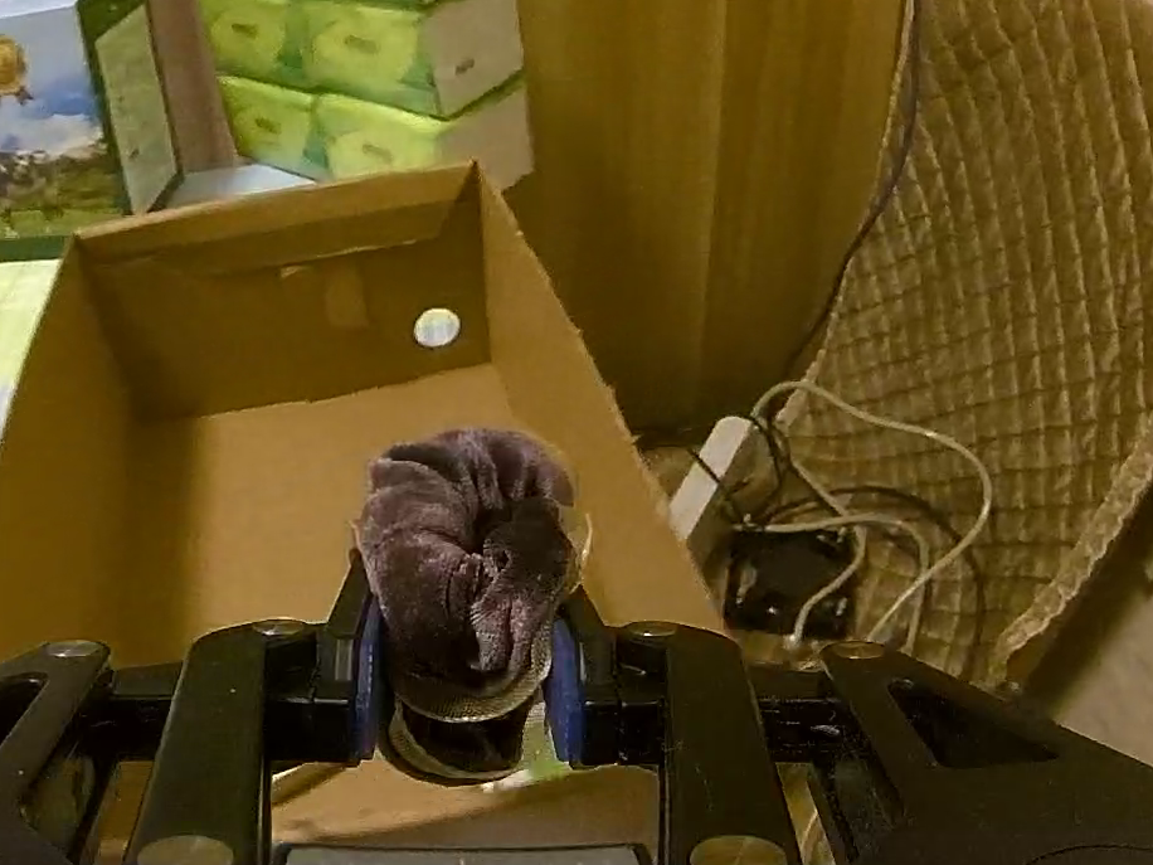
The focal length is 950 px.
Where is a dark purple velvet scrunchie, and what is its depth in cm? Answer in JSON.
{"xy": [470, 560], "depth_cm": 12.4}
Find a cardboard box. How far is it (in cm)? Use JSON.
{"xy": [261, 448], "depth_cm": 50.5}
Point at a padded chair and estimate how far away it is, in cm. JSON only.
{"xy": [1094, 296], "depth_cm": 56.0}
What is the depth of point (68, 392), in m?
0.404
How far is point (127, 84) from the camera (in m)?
0.661
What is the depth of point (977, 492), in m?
0.691
